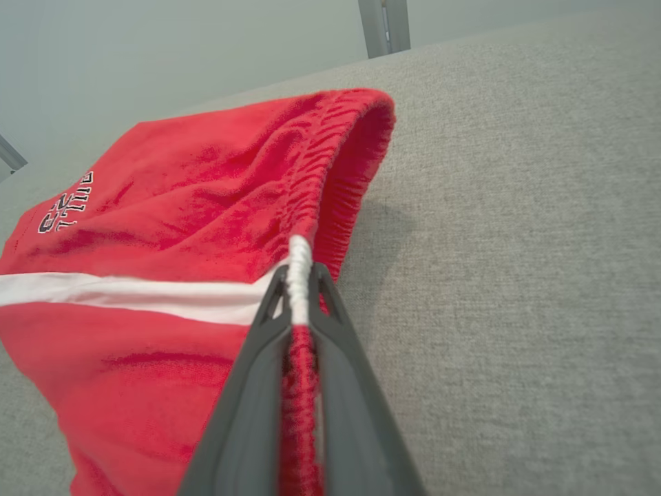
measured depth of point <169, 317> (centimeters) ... 13.7
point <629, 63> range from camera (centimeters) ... 20.5
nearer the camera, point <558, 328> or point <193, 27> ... point <558, 328>
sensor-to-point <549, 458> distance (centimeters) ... 10.1
